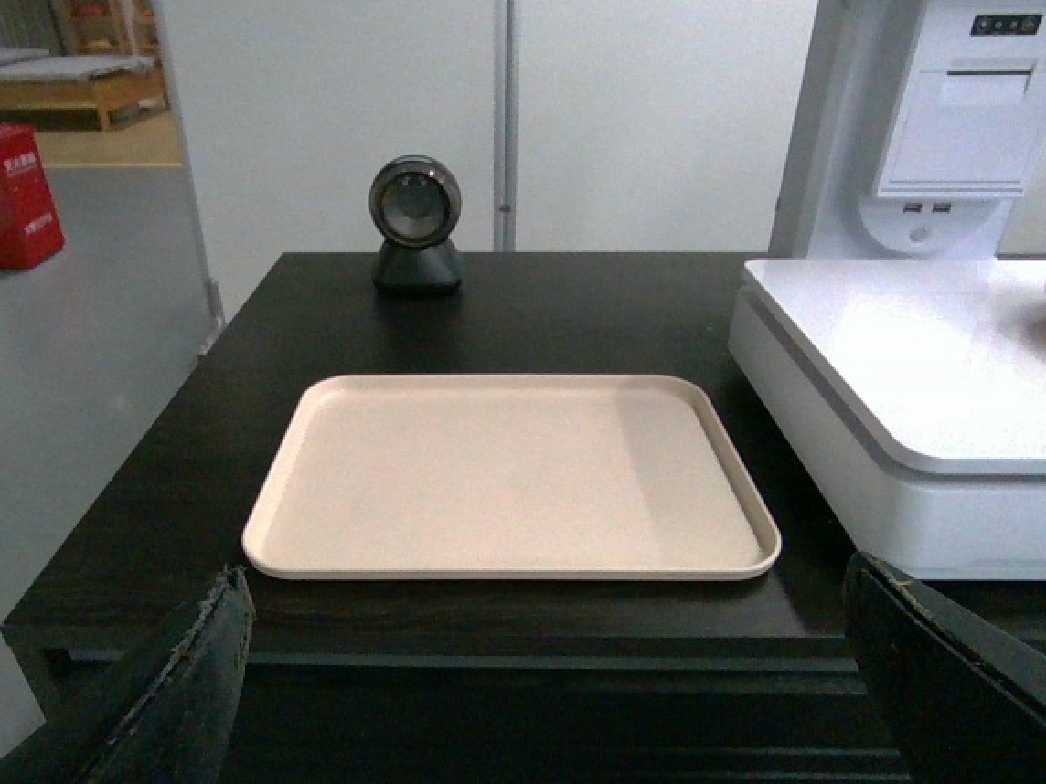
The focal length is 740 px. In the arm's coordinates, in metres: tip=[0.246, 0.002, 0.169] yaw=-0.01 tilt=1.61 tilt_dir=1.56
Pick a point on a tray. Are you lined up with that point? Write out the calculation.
Tray: at (280, 527)
Spot straight below the gripper: below the picture
Offset right in the picture ≈ -0.126 m
Offset up in the picture ≈ 0.282 m
Picture right, in the arm's axes = (cos(yaw), sin(yaw)) = (cos(-0.01), sin(-0.01)) = (1.000, -0.010)
Picture up, in the arm's axes = (-sin(yaw), cos(yaw)) = (0.010, 1.000)
Move = offset right · picture right + offset up · picture up = -0.126 · (1.000, -0.010) + 0.282 · (0.010, 1.000) = (-0.123, 0.283) m
Goal = tip + move = (0.246, 0.002) + (-0.123, 0.283) = (0.123, 0.285) m
Length of the move = √((-0.123)² + 0.283²) = 0.309 m
Lined up (within 0.02 m)? 0.309 ≥ 0.02, so no
